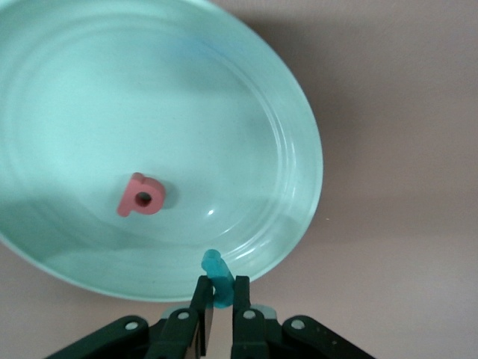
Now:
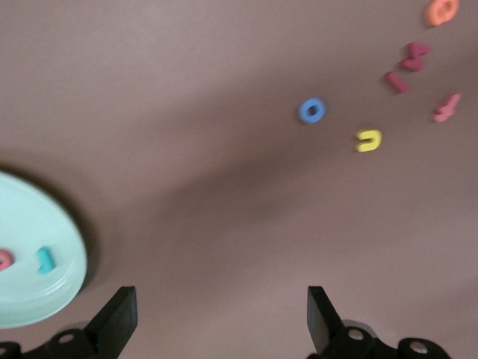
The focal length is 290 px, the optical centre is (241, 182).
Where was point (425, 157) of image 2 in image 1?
out of view
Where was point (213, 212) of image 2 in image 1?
[456, 242]
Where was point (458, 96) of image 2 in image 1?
out of view
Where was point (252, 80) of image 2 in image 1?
out of view
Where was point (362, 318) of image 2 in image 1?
out of view
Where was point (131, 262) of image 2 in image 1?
[309, 262]
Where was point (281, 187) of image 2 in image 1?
out of view
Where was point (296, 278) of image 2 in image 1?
[455, 339]
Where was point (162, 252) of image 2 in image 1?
[354, 264]
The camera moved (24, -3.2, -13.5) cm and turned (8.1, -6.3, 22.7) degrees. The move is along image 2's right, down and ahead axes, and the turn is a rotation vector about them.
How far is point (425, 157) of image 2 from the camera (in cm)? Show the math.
In image 1: out of view, so can't triangulate
Estimated depth ~ 34.9 cm
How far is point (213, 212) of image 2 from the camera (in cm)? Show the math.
In image 1: (456, 242)
Lens distortion: small
Without the rotation = (456, 242) rotated by (-8.1, 6.3, -22.7) degrees = (531, 187)
Shift in x = 531 - 213 = 318 px
Pixels from centre = 531 - 241 = 290 px
Depth = (focal length * move right - pixels from centre * move ahead) / shift = (290 * 24 - 290 * (-13.5)) / 318 = (6960 - (-3915)) / 318 = 10875 / 318 = 34.2 cm
